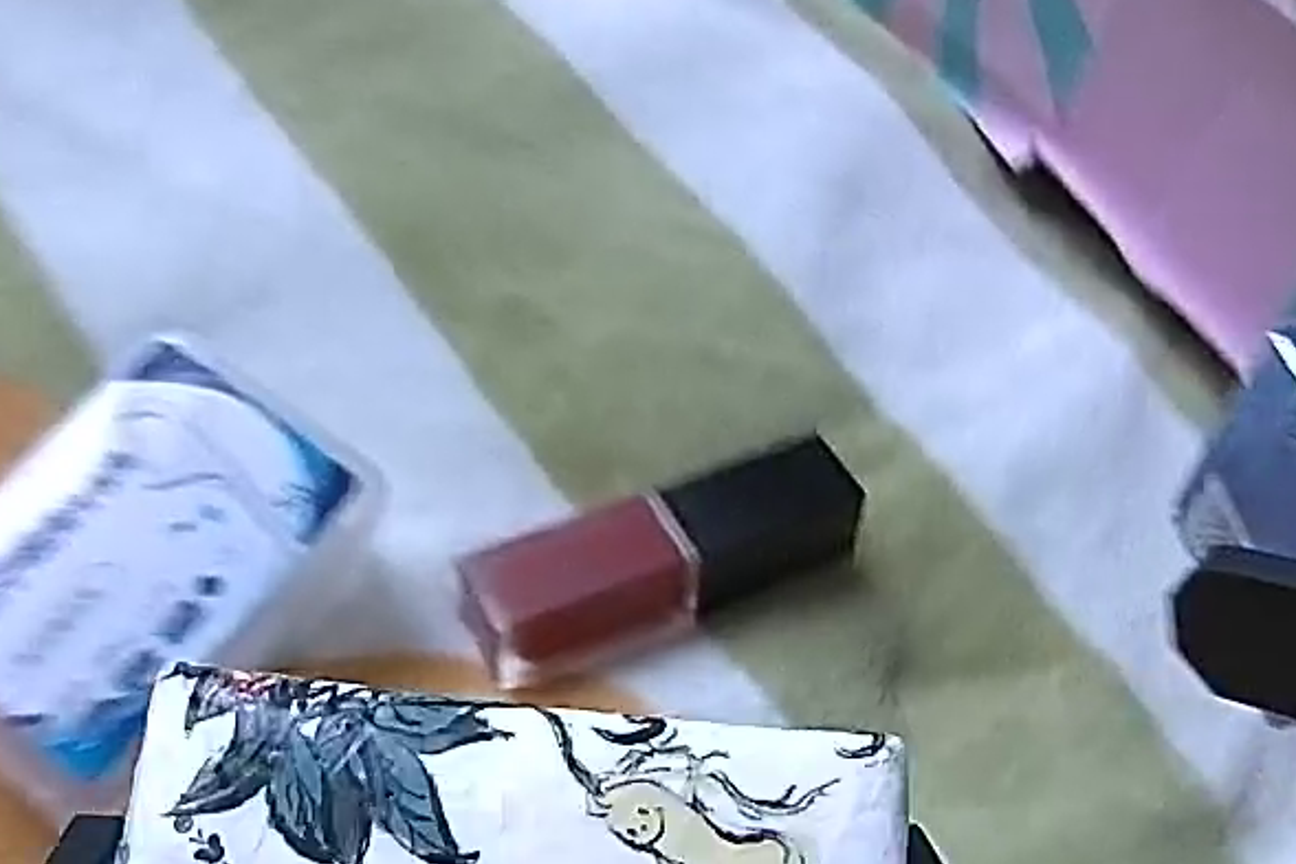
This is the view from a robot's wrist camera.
Q1. Pushing the white-and-blue pack over toward the dark red lipstick: left or right, camera view?
A1. right

Q2. In standard pixel coordinates, does the white-and-blue pack have a smaller x-coordinate than the dark red lipstick?
A2. yes

Q3. In a 1x2 grid whose cells are indexed by increasing x, which cell contains the open pink-and-teal cardboard box at x=1226, y=82, column 1 or column 0?
A3. column 1

